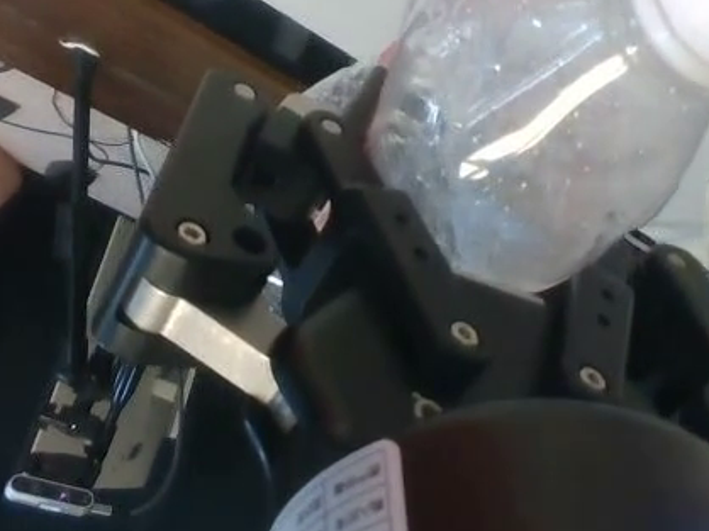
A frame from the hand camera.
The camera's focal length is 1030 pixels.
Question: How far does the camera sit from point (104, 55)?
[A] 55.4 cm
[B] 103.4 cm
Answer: B

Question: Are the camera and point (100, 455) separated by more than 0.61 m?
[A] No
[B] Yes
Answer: B

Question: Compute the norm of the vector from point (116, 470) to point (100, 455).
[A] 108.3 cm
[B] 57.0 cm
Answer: B

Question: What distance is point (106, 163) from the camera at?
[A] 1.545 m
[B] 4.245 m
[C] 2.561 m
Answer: A

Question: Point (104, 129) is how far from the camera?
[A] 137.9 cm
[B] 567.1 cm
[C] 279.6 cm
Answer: A

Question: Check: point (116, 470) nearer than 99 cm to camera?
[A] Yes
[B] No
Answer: B

